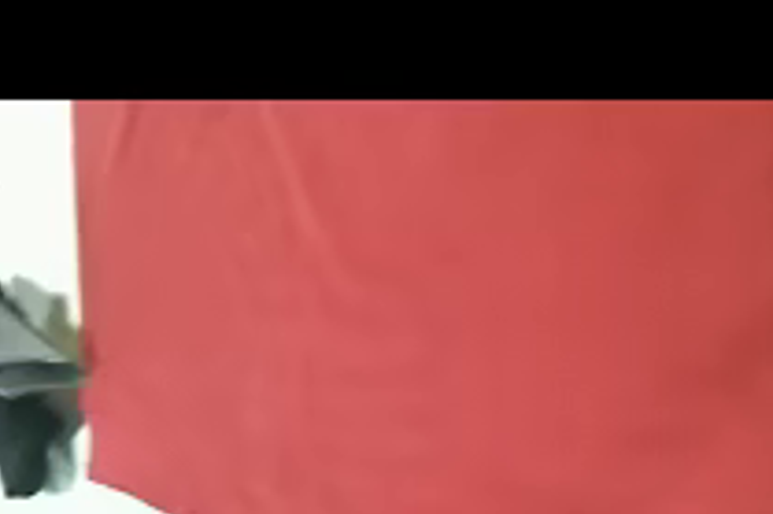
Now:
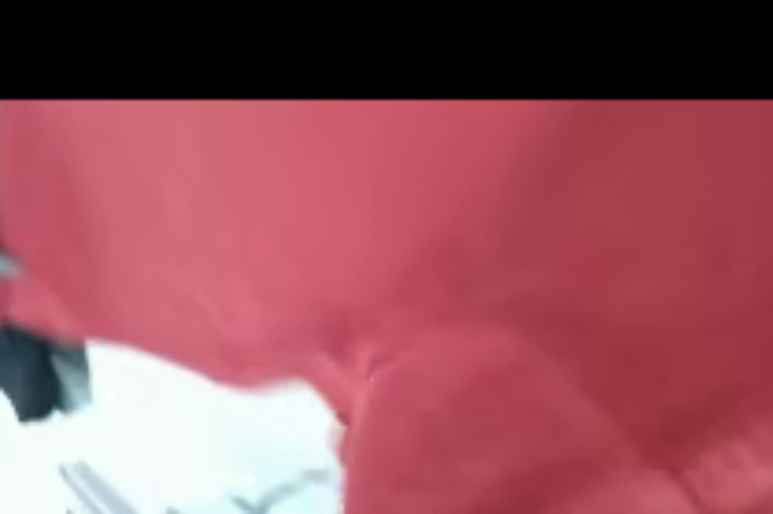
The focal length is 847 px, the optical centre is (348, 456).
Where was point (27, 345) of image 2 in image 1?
[28, 422]
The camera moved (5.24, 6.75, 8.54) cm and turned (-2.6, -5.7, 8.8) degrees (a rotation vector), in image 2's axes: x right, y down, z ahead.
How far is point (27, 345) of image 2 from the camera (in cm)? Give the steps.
In image 1: (28, 422)
Lens distortion: small
Without the rotation = (28, 422) rotated by (2.6, 5.7, -8.8) degrees = (116, 427)
Shift in x = 116 - 27 = 89 px
Pixels from centre = 116 - 348 = -232 px
Depth = (focal length × move right - pixels from centre × move ahead) / shift = (847 × 5.24 - (-232) × 8.54) / 89 = (4438.28 - (-1981.28)) / 89 = 6419.56 / 89 = 72.1 cm
